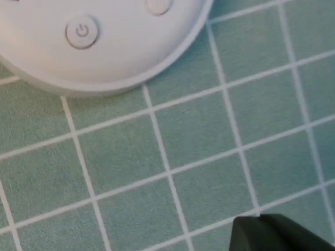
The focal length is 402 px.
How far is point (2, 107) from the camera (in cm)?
21.5
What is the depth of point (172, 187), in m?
0.233
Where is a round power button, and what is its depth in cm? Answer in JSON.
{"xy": [82, 31], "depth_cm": 18.8}
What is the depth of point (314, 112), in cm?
24.8
